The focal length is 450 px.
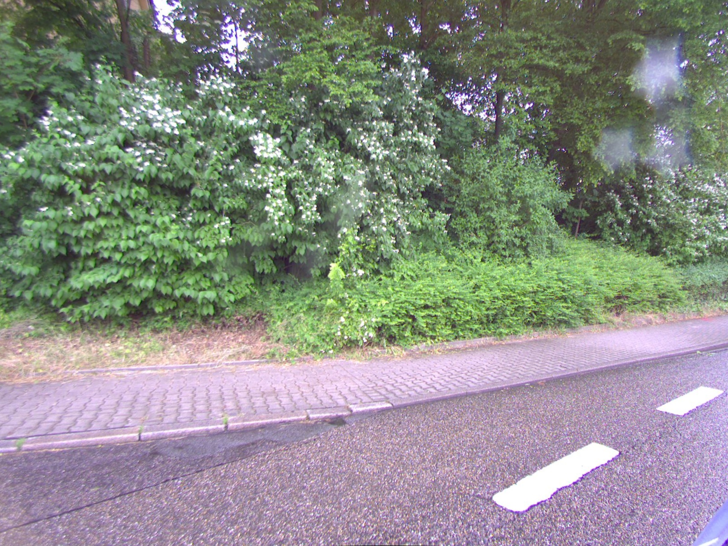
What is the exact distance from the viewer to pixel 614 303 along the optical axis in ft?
33.2

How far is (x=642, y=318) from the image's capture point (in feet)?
32.4

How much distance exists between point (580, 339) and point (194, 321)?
674 centimetres

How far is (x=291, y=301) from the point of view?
278 inches

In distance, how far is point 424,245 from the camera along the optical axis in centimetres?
922

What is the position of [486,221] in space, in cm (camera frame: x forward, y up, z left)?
(906, 100, -250)

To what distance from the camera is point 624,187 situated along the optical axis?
41.4ft

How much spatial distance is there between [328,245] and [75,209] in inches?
138

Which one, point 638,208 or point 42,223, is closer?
point 42,223

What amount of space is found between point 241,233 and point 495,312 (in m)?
4.55

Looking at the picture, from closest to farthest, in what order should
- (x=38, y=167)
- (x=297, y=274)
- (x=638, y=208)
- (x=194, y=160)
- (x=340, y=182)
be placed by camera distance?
(x=38, y=167)
(x=194, y=160)
(x=340, y=182)
(x=297, y=274)
(x=638, y=208)

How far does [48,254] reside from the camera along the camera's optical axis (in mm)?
6202

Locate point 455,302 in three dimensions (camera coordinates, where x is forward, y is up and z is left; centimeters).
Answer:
(750, -48, -154)

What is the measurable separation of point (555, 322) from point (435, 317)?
3.08 m

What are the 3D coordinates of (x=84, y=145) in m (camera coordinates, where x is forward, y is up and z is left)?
(5.65, 1.49, 3.38)

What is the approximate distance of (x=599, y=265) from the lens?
10416 millimetres

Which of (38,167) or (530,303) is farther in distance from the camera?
(530,303)

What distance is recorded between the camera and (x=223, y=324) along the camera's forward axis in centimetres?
692

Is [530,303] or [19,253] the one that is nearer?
[19,253]

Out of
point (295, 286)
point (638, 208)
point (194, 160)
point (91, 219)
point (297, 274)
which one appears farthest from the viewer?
point (638, 208)

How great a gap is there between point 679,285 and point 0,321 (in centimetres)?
1381

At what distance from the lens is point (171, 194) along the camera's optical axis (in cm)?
638

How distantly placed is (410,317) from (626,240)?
9457 millimetres
